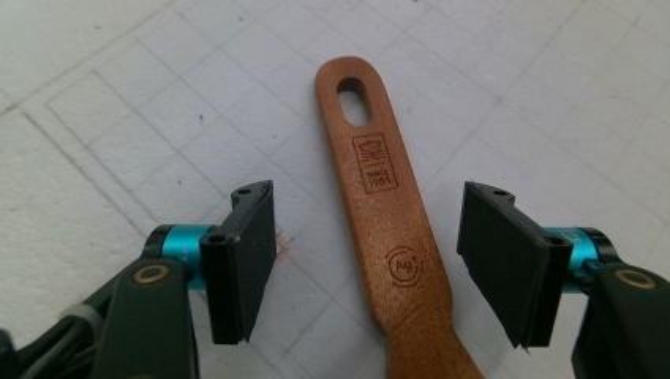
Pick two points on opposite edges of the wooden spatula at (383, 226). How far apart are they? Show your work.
Real size ≈ 2.4 cm
Edges: (352, 237), (425, 212)
Size in pixels = sqrt((425 - 352)^2 + (237 - 212)^2) = 77 px
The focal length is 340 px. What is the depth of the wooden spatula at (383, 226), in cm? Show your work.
Depth = focal length * real size / size in pixels = 340 * 2.4 / 77 = 10.6 cm
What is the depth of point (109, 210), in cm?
10.9
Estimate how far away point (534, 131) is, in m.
0.130
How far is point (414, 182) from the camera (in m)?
0.110
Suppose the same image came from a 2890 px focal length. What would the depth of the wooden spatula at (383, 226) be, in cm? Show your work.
Depth = focal length * real size / size in pixels = 2890 * 2.4 / 77 = 90.1 cm
